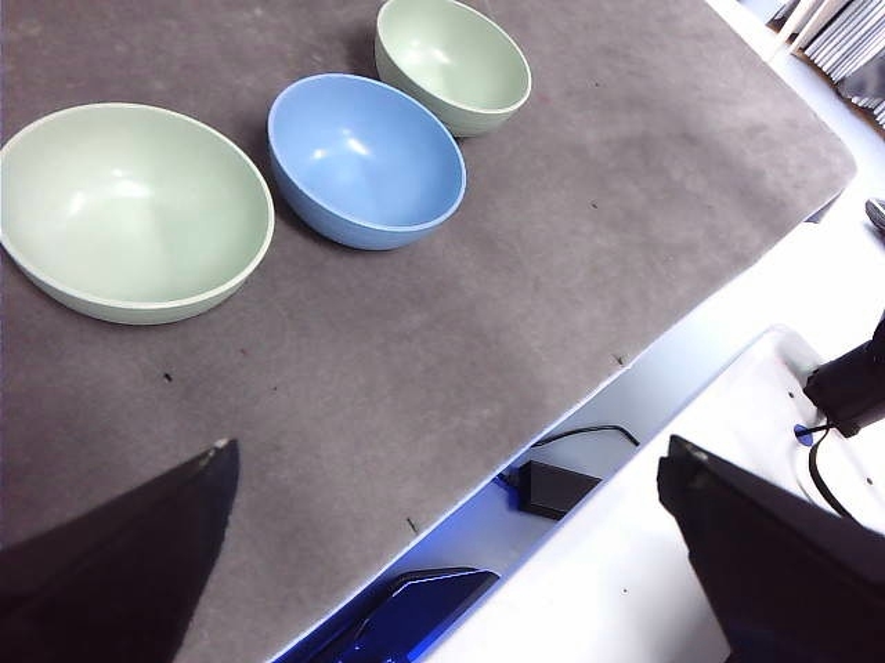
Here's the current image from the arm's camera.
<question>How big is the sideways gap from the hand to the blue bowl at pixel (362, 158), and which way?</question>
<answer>Around 6.8 cm to the left.</answer>
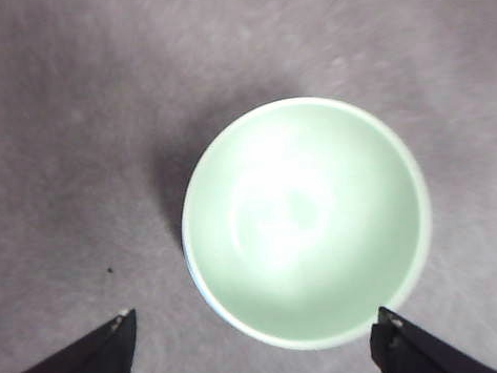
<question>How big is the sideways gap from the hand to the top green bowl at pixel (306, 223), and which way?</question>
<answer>Around 3.7 cm to the right.</answer>
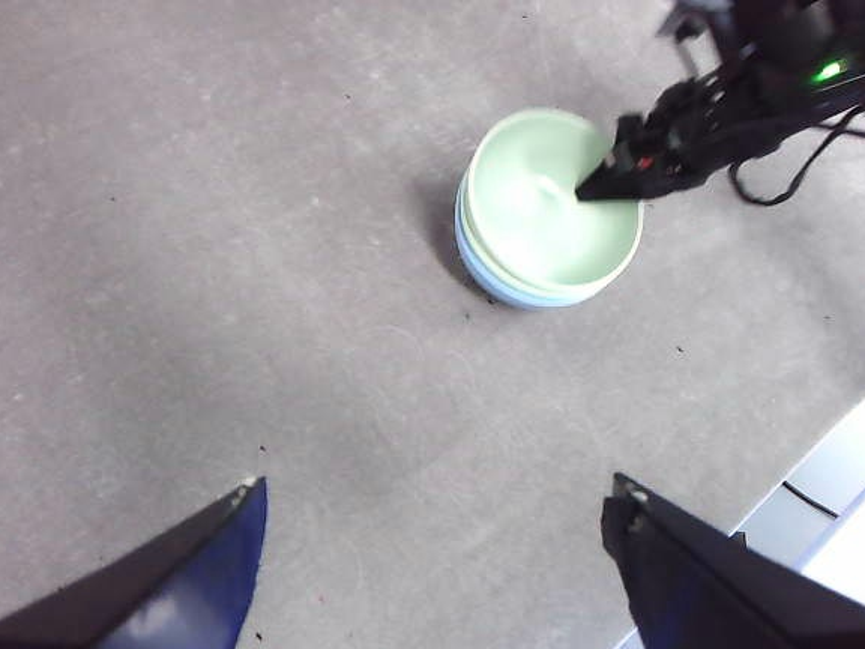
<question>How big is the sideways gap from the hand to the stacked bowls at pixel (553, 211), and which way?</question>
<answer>Around 9.3 cm to the right.</answer>
